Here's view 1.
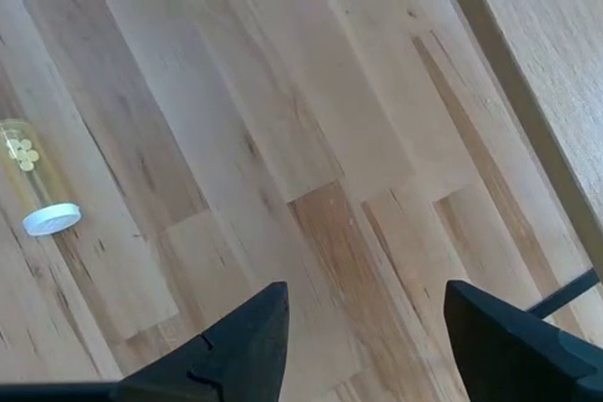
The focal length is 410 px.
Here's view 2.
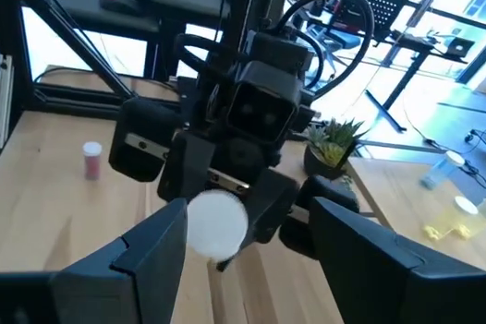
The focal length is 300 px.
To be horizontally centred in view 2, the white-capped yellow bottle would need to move left.
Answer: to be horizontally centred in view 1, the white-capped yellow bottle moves right.
